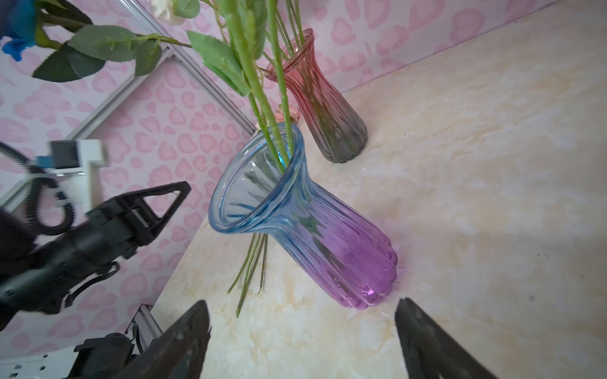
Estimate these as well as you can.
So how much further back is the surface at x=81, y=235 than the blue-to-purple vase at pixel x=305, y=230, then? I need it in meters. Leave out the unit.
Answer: 0.061
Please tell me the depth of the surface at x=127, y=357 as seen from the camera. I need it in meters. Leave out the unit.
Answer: 0.386
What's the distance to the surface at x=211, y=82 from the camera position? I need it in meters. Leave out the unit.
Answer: 0.840
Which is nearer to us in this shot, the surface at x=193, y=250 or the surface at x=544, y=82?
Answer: surface at x=544, y=82
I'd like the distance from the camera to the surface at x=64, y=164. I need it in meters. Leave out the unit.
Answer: 0.245
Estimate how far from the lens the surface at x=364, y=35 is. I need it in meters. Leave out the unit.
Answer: 0.514
